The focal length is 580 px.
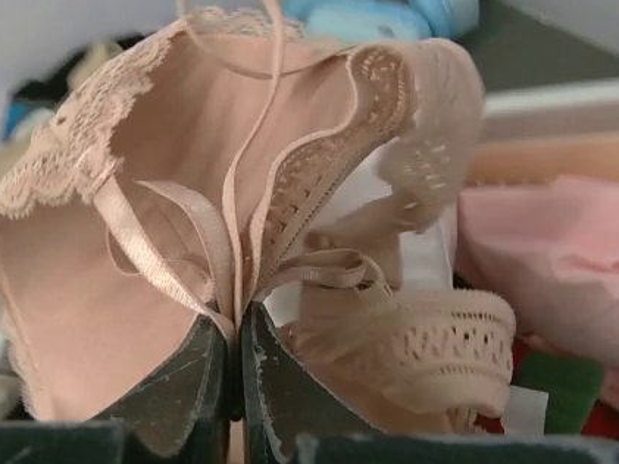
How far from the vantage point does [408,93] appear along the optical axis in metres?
0.142

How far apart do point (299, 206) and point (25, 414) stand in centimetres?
23.9

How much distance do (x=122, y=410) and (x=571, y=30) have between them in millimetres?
507

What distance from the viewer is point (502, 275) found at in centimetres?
22.7

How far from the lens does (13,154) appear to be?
511mm

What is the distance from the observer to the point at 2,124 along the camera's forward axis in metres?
0.547

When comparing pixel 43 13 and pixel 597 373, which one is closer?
pixel 597 373

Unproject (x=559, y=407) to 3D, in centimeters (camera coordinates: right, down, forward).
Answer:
(9.3, 6.6, 22.3)

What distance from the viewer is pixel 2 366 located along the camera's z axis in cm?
30.2

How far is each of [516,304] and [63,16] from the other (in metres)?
0.482

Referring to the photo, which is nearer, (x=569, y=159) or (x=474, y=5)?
(x=569, y=159)

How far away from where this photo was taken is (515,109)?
26.4 centimetres

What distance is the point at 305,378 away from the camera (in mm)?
94

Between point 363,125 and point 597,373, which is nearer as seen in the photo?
point 363,125

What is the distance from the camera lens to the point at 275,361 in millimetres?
101

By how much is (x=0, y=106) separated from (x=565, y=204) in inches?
20.49

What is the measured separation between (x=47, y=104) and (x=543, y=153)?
1.448ft

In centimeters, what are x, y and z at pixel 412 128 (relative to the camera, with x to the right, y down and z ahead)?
(2.5, -2.6, 14.5)

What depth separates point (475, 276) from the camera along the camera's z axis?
23.8 cm

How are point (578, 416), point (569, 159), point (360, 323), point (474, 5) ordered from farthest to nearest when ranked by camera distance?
1. point (474, 5)
2. point (569, 159)
3. point (578, 416)
4. point (360, 323)

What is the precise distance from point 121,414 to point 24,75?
54.9 cm

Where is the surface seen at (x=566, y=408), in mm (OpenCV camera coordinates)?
(95, 66, 222)

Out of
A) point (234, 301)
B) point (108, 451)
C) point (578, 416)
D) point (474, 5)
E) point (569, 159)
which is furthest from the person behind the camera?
point (474, 5)
